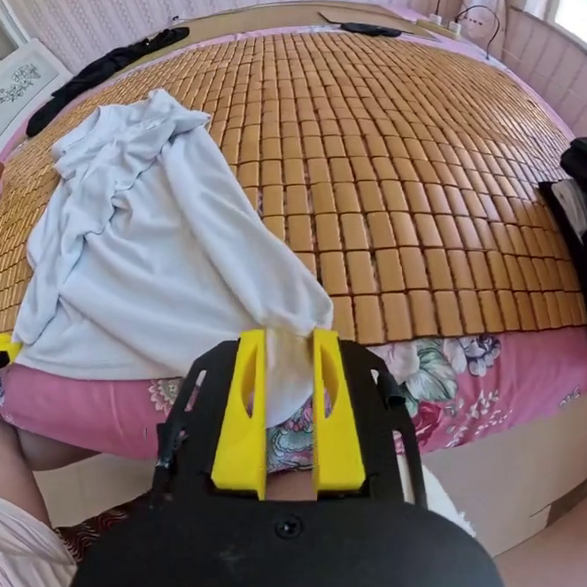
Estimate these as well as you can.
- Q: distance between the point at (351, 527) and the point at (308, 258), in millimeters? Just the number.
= 173
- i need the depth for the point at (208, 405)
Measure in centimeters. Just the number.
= 7.4
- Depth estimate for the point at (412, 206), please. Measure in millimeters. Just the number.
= 207
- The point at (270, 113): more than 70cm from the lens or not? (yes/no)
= No
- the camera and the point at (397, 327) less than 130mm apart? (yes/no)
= No
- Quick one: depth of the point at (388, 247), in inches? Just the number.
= 7.5
